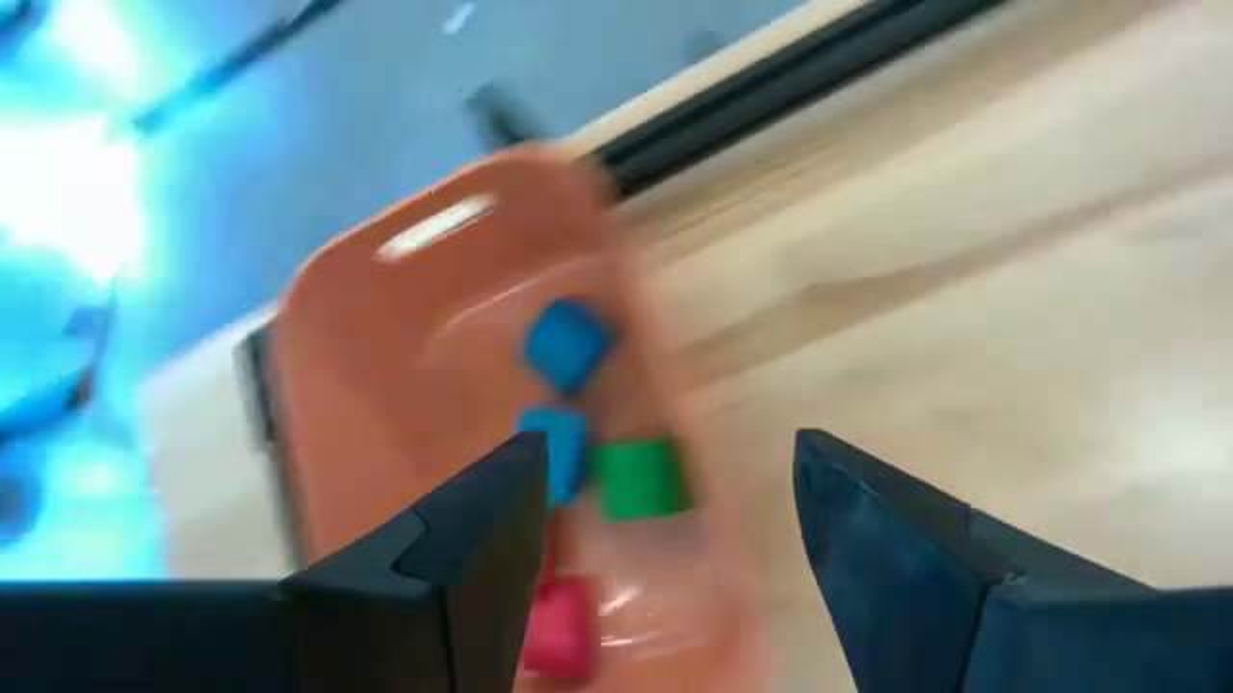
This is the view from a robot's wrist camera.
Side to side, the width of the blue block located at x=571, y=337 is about 3 centimetres.
